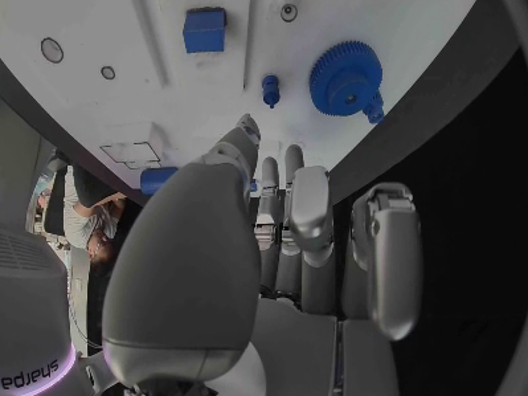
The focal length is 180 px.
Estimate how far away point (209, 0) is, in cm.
7.6
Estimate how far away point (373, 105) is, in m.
0.127
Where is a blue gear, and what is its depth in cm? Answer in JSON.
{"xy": [344, 78], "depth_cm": 10.6}
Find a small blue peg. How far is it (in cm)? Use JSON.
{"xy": [270, 88], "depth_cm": 13.0}
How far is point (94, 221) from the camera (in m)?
0.908
